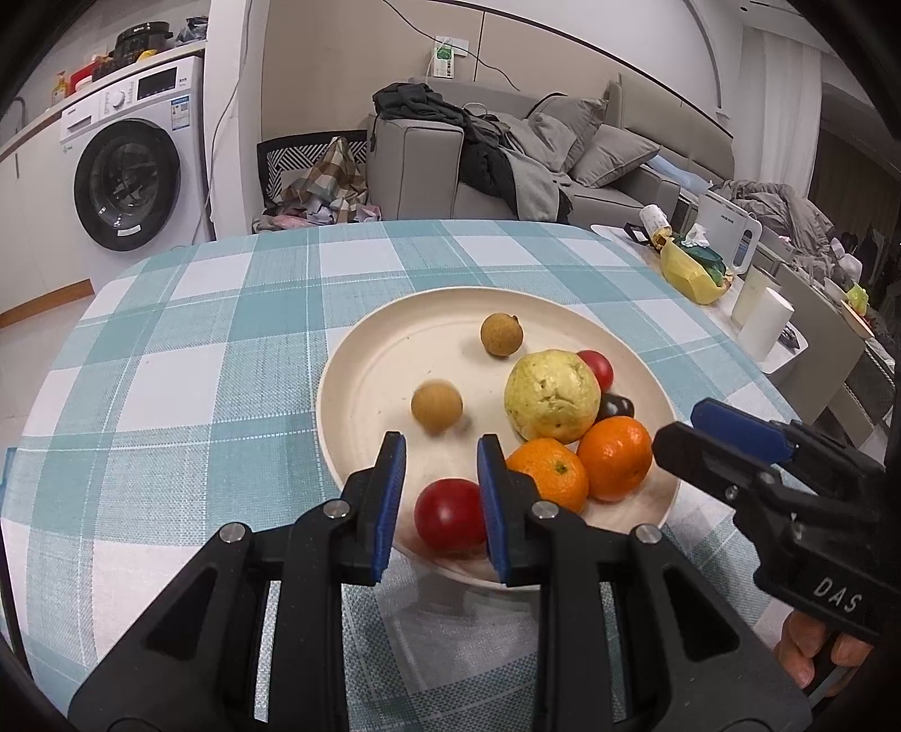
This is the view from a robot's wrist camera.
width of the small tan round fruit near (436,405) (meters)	0.029
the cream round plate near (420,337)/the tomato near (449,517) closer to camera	tomato
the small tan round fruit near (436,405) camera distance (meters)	0.199
